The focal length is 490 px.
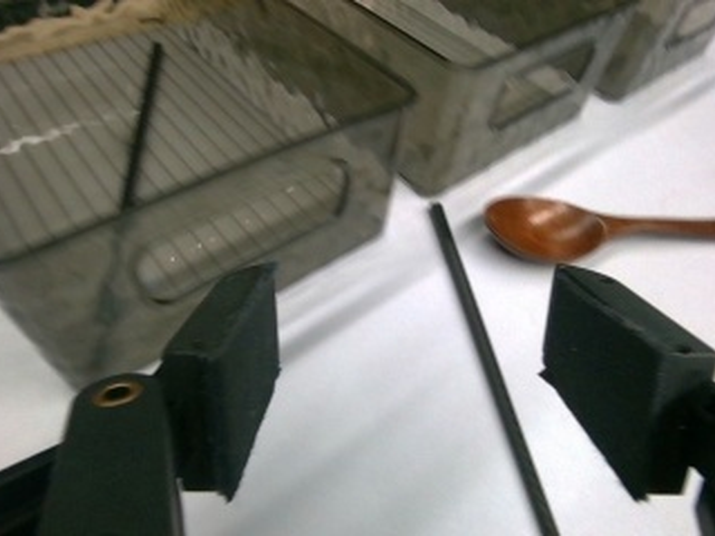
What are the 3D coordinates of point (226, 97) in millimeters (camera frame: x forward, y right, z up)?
(300, -80, 105)

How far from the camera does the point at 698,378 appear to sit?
6.7 cm

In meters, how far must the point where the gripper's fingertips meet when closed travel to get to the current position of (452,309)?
0.115

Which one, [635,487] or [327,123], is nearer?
[635,487]

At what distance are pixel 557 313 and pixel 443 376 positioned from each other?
113 millimetres

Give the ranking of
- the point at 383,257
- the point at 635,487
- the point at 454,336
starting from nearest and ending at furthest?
the point at 635,487 < the point at 454,336 < the point at 383,257

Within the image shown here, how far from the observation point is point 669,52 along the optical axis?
335mm

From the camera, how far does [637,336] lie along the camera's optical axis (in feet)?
0.237

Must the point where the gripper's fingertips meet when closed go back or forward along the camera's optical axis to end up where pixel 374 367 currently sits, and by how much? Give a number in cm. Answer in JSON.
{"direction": "forward", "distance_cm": 8.9}

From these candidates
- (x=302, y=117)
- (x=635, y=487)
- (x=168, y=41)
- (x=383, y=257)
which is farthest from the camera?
(x=168, y=41)

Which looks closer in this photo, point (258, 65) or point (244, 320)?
point (244, 320)

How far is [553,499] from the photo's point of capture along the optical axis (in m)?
0.175

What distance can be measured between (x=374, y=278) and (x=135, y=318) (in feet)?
0.349

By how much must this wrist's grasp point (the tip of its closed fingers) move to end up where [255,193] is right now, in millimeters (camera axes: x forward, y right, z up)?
(51, -47, 33)

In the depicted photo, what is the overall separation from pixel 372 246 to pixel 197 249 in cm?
9.2

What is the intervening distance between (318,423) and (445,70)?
0.155 metres

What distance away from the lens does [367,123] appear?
17.9cm

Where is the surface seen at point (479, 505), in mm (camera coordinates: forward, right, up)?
(172, 44, -85)

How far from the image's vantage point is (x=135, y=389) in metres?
0.068

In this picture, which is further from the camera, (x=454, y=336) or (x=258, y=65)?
(x=258, y=65)

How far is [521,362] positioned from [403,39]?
152 mm

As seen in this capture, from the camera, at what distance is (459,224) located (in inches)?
10.07

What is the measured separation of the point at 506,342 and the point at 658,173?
17.3 centimetres

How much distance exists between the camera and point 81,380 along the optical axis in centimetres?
17.4

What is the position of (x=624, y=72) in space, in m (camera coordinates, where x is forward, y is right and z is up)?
(0.321, 0.181, 0.132)

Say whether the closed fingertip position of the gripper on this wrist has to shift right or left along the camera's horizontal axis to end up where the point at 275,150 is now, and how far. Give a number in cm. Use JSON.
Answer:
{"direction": "left", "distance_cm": 3.9}

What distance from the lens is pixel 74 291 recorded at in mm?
142
